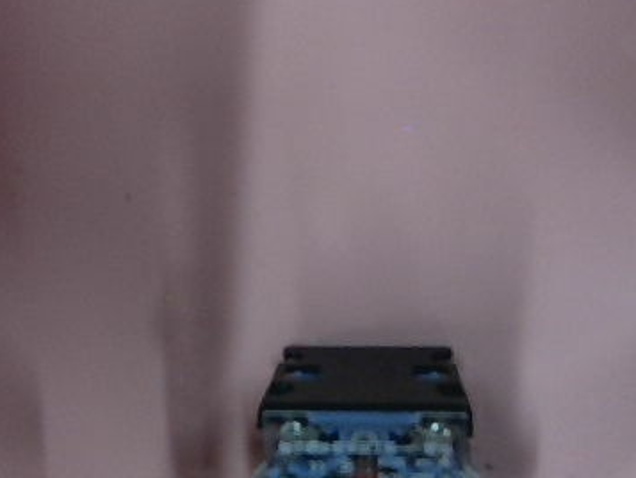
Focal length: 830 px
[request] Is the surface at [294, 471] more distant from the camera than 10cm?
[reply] Yes.
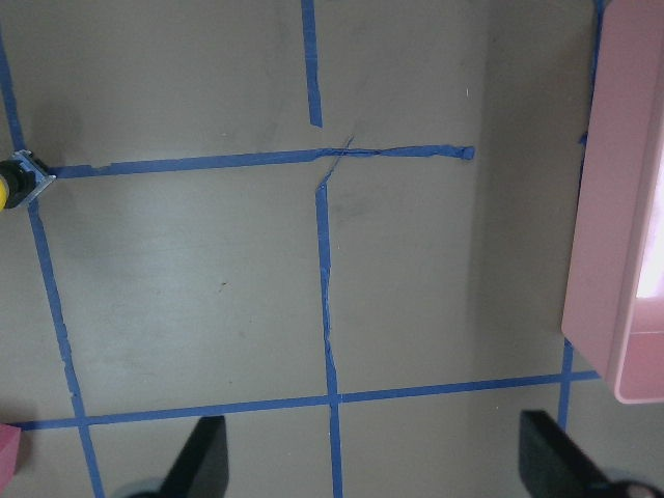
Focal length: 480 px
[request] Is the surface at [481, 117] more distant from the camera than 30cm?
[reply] Yes.
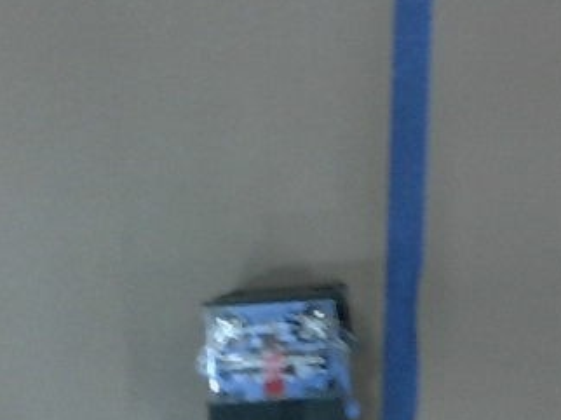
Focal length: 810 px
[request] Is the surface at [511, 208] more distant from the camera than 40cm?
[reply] No.
